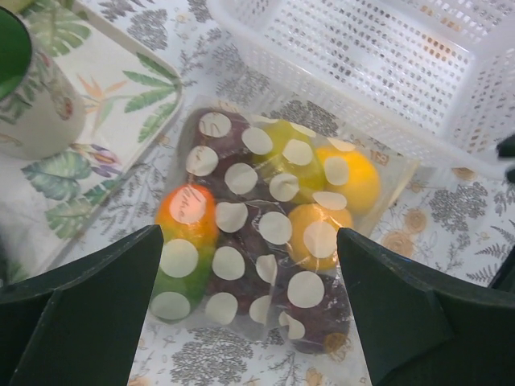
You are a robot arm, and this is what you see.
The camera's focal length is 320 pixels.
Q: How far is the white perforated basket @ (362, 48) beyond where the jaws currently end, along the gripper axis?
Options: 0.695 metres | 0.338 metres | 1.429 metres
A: 0.338 metres
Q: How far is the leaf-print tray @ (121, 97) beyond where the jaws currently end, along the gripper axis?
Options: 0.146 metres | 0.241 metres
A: 0.241 metres
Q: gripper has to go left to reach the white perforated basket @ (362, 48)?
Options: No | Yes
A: No
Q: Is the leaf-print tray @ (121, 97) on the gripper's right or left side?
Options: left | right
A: left
